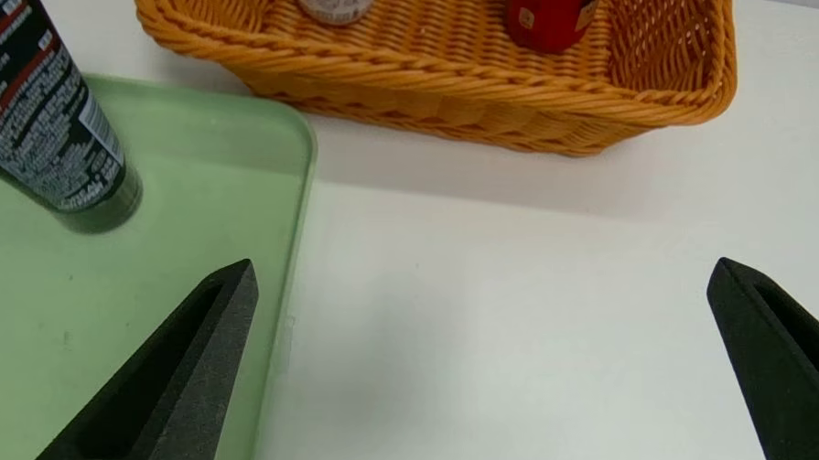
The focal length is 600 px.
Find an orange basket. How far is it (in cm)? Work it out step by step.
Location: (422, 69)
Edges: (218, 63), (735, 63)
Apparent size = 735 − 218 = 517 px
Physical size ≈ 25.3 cm
Depth = focal length × physical size / apparent size = 600 × 25.3 / 517 = 29.4 cm
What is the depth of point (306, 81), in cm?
32.5
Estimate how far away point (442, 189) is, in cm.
35.7
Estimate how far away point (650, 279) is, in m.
0.35
